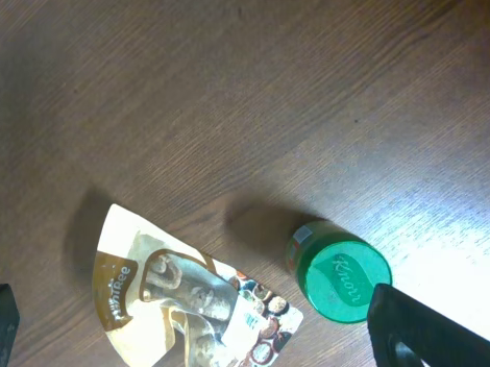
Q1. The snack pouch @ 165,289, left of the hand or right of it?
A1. Hmm, left.

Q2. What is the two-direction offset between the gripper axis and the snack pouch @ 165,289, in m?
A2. Move 0.030 meters to the left and 0.153 meters down.

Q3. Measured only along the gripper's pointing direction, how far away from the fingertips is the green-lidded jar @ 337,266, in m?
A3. About 0.133 meters along the axis.

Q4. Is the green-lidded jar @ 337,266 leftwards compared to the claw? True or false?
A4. false

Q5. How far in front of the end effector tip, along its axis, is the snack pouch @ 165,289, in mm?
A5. The snack pouch @ 165,289: 170 millimeters.

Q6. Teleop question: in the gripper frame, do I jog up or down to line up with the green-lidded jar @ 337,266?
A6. The gripper should go down.

